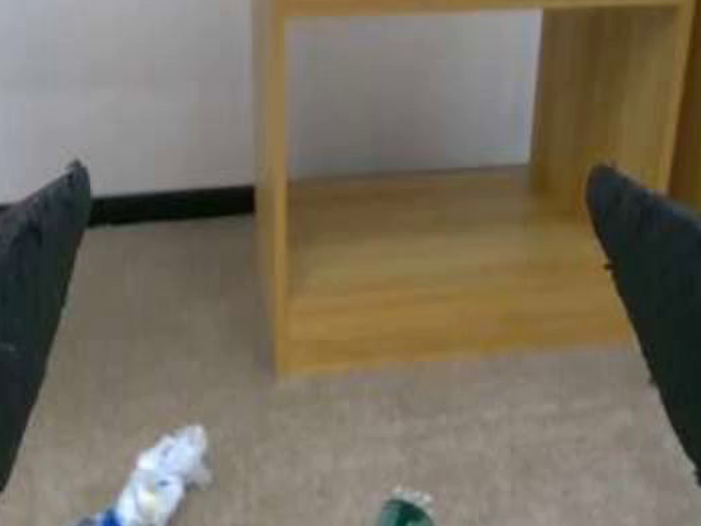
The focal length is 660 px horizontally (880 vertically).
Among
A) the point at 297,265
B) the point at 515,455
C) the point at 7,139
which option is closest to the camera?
the point at 515,455

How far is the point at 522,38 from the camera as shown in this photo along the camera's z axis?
138.8 cm

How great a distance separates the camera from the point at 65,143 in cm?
126.0

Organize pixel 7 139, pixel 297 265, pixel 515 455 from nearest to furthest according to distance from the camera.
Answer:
1. pixel 515 455
2. pixel 297 265
3. pixel 7 139

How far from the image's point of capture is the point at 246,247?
124.9 cm

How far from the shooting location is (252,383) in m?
0.931

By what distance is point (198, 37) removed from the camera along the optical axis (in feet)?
4.127

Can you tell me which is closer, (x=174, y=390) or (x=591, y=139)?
(x=174, y=390)

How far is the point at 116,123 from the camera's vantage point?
1.268m

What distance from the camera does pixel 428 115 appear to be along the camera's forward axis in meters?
1.392

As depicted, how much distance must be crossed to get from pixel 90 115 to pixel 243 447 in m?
0.699

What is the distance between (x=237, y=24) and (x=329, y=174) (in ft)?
0.999

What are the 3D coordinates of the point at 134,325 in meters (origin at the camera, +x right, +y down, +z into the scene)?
(-0.352, 0.077, 1.031)

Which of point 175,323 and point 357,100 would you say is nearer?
point 175,323

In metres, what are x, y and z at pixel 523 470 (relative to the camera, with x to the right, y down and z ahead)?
(0.209, 0.188, 0.828)

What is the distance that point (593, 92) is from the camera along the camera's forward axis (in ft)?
3.668

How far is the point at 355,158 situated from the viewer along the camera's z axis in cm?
138.4

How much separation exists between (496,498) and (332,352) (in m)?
0.282

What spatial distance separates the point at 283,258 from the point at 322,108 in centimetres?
50.0

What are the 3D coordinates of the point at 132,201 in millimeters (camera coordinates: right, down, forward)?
(-452, -95, 1306)

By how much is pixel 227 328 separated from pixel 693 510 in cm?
65.0

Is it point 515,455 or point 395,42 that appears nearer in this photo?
point 515,455

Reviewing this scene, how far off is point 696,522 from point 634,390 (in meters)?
0.201
